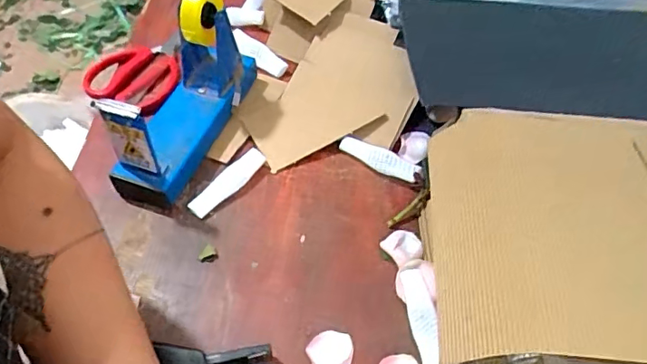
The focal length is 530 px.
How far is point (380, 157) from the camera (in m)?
0.55
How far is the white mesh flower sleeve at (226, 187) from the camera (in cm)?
53.0
